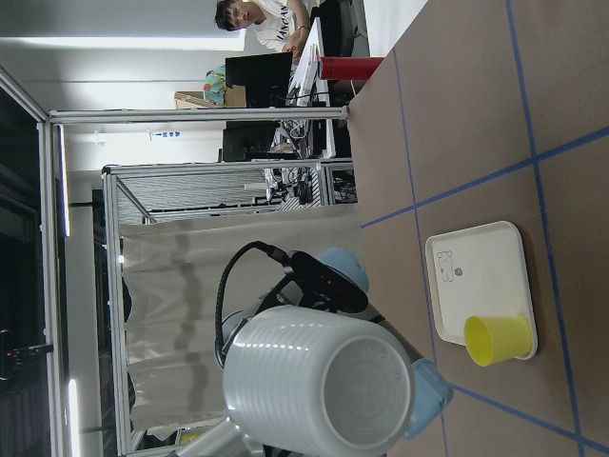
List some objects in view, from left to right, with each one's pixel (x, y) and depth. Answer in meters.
- black computer monitor: [265, 78], 2.167 m
- red cylinder: [332, 68], 1.291 m
- white tray: [481, 270], 0.799 m
- yellow cup: [489, 340], 0.679 m

